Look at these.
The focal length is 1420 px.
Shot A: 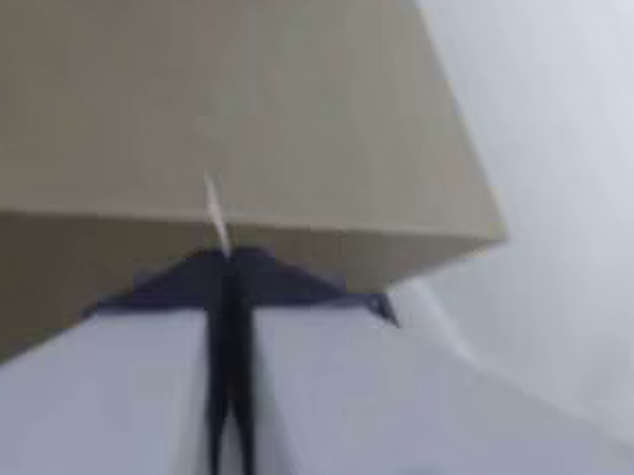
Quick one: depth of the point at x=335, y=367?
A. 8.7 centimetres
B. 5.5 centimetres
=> A
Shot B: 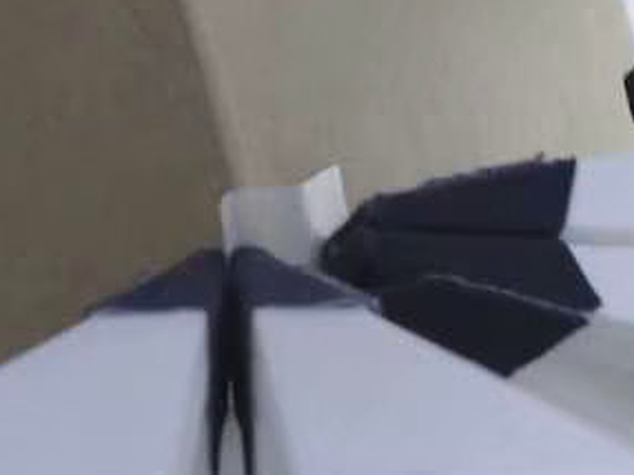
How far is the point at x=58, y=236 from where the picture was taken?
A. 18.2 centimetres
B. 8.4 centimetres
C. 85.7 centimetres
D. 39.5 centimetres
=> A
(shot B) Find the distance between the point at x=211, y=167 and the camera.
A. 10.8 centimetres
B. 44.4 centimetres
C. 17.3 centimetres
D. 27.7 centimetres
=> C
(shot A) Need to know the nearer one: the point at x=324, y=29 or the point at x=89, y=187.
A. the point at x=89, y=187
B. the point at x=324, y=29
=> A
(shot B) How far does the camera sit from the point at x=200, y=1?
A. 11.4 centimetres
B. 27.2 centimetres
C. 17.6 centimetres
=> C
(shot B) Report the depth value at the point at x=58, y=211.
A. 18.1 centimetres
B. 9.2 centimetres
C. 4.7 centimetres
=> A
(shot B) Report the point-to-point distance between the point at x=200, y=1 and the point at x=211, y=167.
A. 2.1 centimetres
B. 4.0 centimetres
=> A
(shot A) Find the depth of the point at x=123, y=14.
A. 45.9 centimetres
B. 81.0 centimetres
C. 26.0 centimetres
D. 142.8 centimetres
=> C
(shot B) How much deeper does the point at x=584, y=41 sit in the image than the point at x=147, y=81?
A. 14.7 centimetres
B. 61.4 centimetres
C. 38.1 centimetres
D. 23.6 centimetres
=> D
